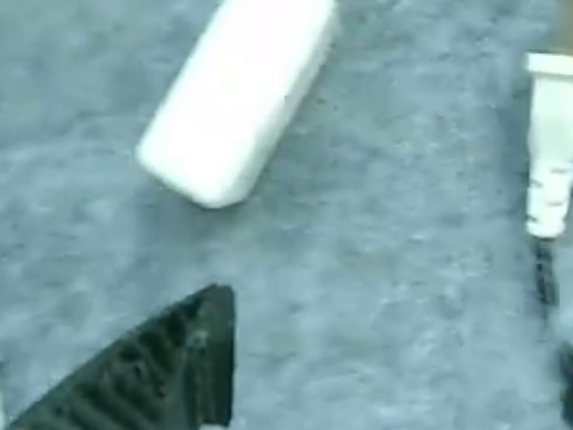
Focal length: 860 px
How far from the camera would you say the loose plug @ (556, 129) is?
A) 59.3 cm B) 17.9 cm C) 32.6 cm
B)
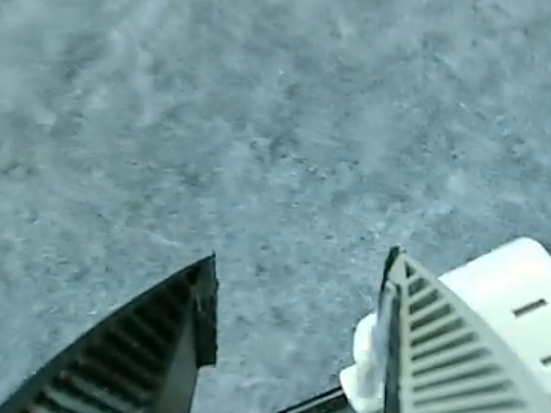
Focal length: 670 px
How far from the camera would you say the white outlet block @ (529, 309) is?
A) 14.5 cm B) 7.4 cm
A)
